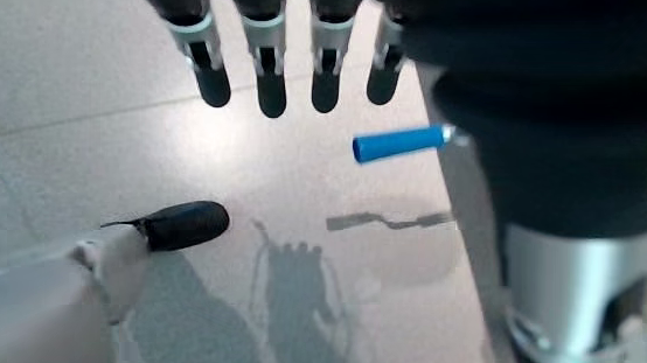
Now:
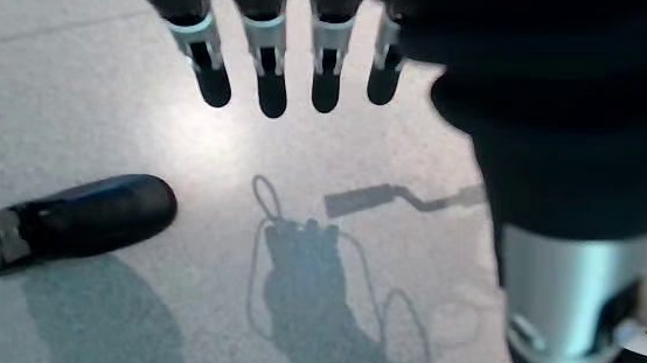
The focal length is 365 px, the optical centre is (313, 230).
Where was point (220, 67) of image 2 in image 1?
on the gripper
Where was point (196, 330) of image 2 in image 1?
[239, 301]
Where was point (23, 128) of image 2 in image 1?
[132, 164]
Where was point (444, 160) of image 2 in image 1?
[410, 194]
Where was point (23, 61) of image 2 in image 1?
[132, 118]
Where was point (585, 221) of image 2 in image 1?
on the gripper
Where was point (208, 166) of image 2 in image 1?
[251, 193]
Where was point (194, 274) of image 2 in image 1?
[239, 265]
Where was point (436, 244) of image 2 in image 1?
[400, 251]
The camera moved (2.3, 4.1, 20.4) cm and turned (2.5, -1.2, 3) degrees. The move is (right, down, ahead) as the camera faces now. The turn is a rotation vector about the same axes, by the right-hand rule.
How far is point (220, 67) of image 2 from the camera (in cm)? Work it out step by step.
In image 1: it moves with the camera, so can't triangulate
Estimated depth ~ 14.3 cm
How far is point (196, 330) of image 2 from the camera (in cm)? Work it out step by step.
In image 1: (239, 301)
Lens distortion: small
Without the rotation = (239, 301) rotated by (-2.5, 1.2, -3) degrees = (250, 321)
Shift in x = 250 - 196 = 54 px
Pixels from centre = 250 - 313 = -63 px
Depth = (focal length * move right - pixels from centre * move ahead) / shift = (365 * 2.3 - (-63) * 20.4) / 54 = (839.5 - (-1285.2)) / 54 = 2124.7 / 54 = 39.3 cm
